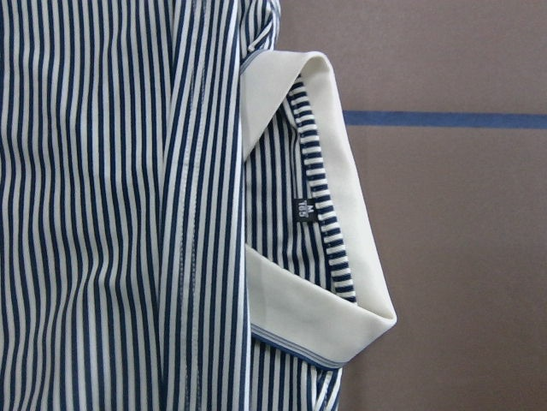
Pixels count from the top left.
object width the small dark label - 13 mm
